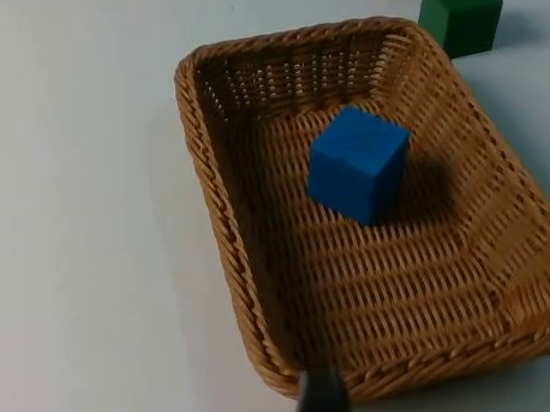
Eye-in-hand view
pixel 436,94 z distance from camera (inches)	21
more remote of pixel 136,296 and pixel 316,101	pixel 316,101
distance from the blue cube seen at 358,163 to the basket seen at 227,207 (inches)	4
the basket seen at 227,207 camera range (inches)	18
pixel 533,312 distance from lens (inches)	17
